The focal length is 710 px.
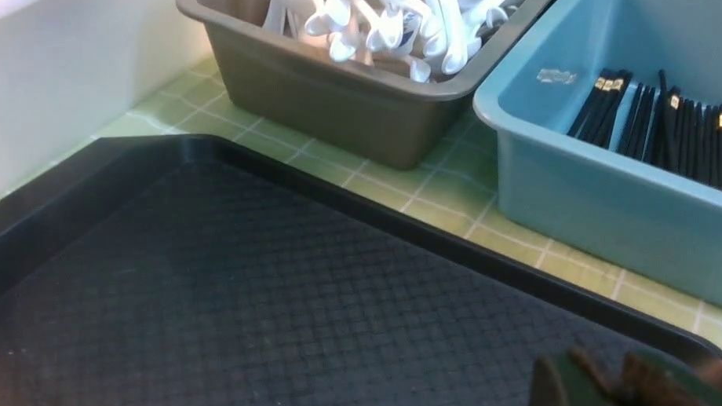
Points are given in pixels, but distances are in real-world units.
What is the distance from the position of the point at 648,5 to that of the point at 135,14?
354 millimetres

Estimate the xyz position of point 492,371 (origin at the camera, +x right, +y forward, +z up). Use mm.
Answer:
(65, 354, -83)

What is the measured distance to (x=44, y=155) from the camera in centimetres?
43.5

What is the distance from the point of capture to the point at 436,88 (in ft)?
1.294

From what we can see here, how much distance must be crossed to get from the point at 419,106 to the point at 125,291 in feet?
0.635

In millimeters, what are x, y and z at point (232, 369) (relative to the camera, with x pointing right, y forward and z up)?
(-63, 342, -81)

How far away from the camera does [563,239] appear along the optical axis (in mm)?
431

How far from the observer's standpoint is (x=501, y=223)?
0.443 metres

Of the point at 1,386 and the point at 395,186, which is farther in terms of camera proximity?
the point at 395,186

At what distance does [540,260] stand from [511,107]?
90 mm

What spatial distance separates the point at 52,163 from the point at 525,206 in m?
0.294

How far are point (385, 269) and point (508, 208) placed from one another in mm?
91

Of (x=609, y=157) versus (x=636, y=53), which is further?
(x=636, y=53)

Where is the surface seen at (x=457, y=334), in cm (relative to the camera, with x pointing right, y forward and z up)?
(5.0, 37.0, -6.8)

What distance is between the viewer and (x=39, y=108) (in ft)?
1.345

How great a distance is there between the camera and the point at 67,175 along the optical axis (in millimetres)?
406

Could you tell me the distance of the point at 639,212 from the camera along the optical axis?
383 millimetres

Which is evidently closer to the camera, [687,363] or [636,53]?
[687,363]

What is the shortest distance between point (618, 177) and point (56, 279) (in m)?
0.301

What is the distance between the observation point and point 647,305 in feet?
1.320

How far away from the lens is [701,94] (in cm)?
53.3
